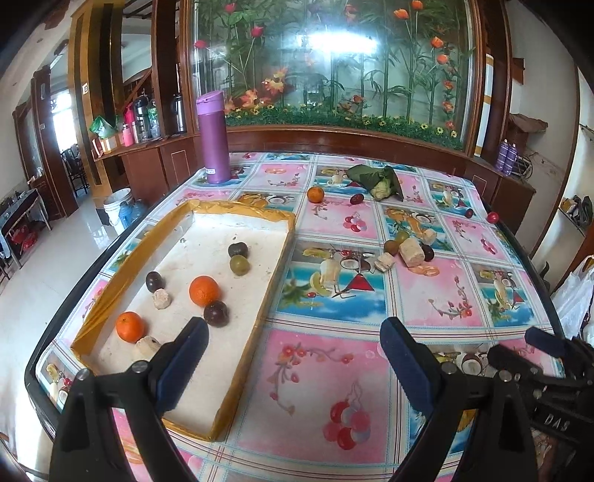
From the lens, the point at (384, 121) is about 1.084 m away.
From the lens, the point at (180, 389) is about 0.069 m away.
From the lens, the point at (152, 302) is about 0.243 m away.
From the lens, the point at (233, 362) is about 0.194 m away.
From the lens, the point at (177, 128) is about 1.302 m away.
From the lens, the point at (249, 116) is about 1.186 m away.
